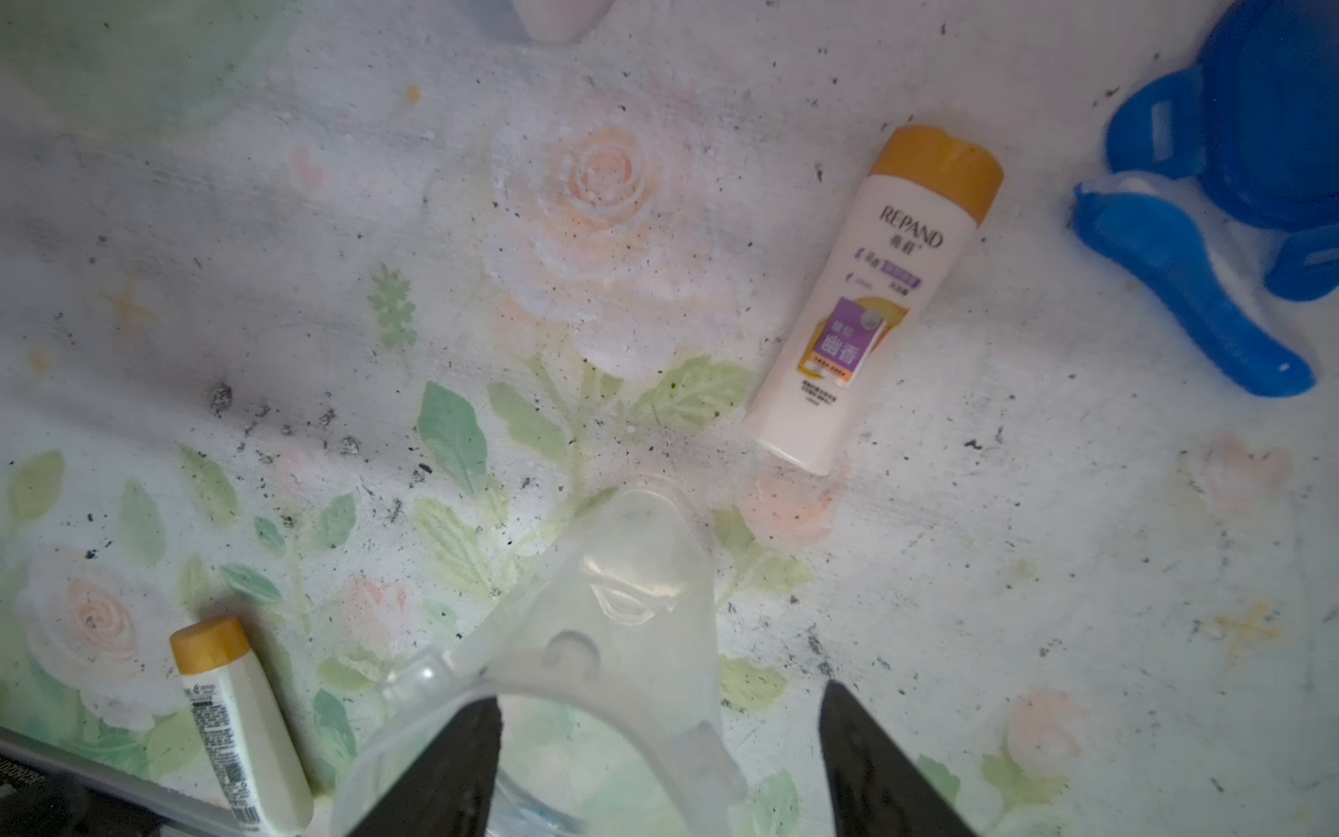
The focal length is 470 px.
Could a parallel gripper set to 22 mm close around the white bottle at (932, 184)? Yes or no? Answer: No.
